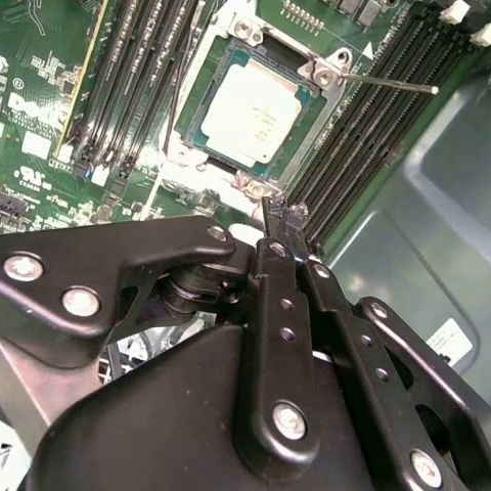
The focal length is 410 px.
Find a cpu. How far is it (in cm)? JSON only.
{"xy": [256, 115], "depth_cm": 20.8}
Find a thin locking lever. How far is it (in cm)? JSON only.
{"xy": [385, 83], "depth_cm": 16.8}
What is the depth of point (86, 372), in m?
0.071
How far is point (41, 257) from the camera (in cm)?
7.6
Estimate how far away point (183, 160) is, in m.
0.219
